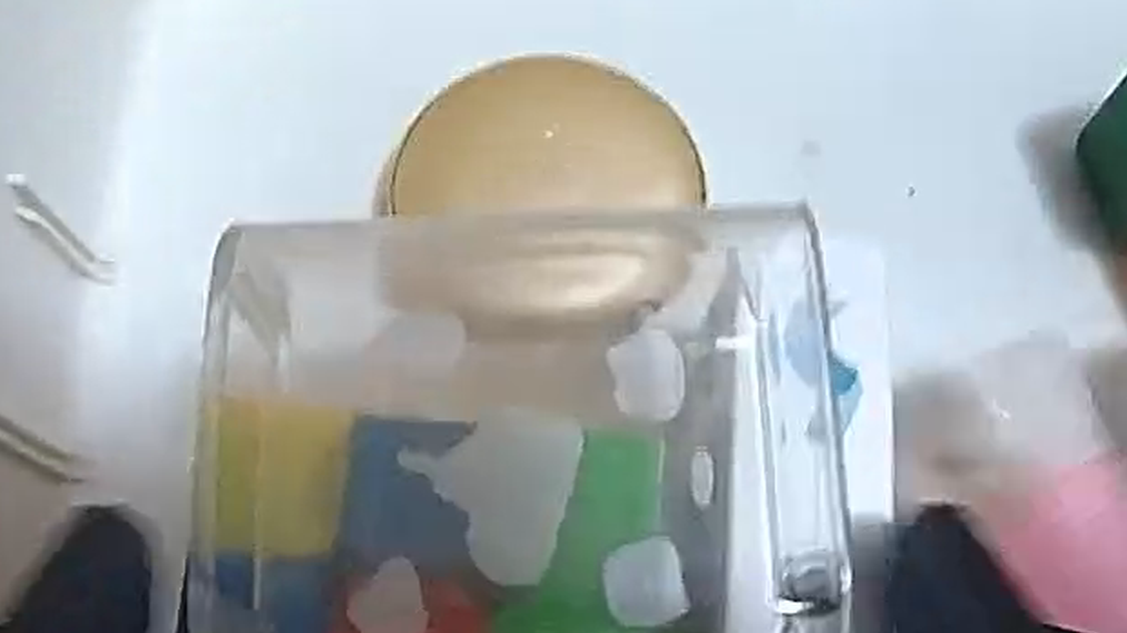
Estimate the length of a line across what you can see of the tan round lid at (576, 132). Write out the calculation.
Physical span ≈ 4.8 cm
Edges: (405, 137), (684, 130)
Span in pixels = sqrt((684 - 405)^2 + (137 - 130)^2) = 279 px
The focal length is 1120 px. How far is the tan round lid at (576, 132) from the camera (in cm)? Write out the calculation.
Distance from the camera = focal length * physical span / span in pixels = 1120 * 4.8 / 279 = 19.3 cm
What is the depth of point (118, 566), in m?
0.099
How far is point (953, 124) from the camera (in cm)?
20.7
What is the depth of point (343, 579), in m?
0.120
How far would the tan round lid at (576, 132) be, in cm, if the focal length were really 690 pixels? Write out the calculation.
Distance from the camera = focal length * physical span / span in pixels = 690 * 4.8 / 279 = 11.9 cm
